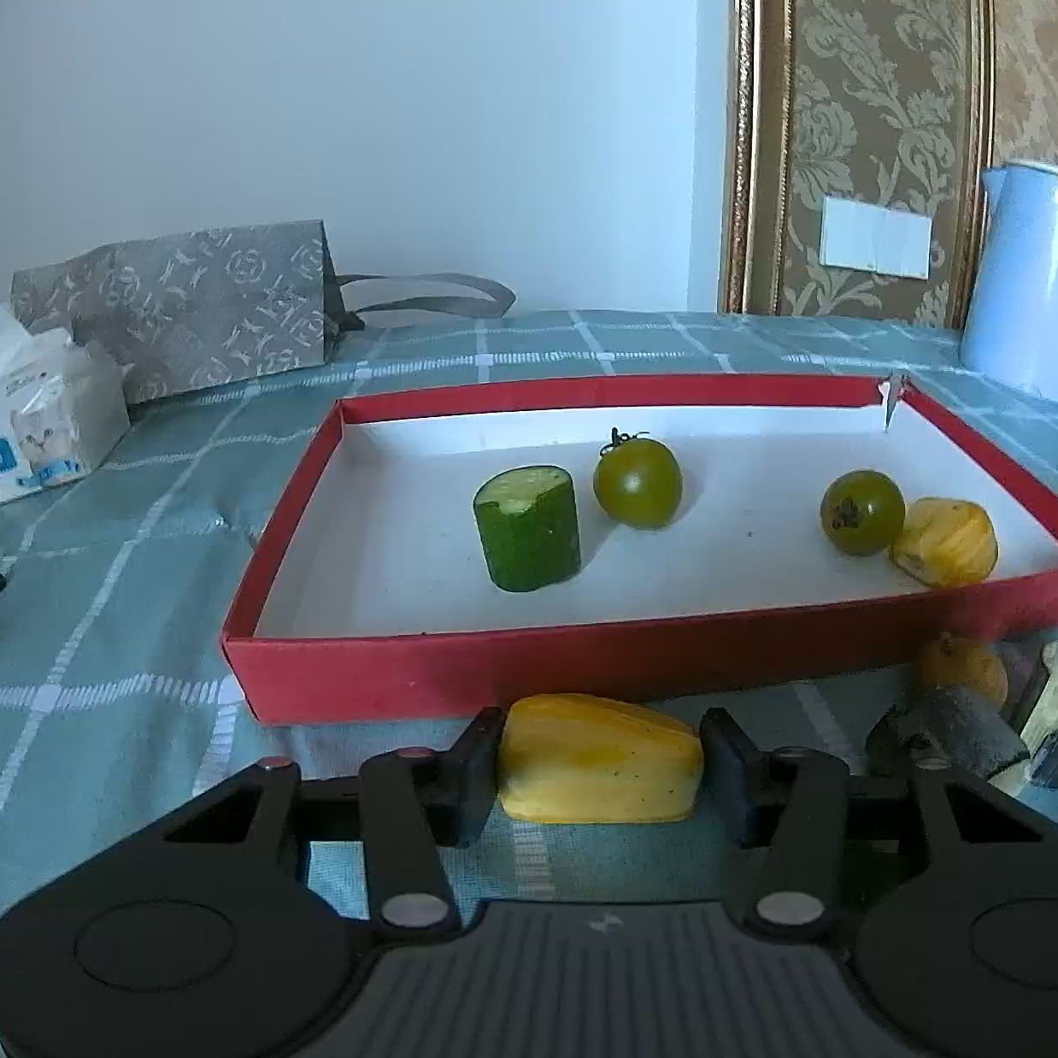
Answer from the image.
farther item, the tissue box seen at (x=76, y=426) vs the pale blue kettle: the pale blue kettle
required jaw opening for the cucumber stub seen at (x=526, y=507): 3.3 cm
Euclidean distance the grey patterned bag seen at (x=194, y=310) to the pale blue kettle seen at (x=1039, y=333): 72.9 cm
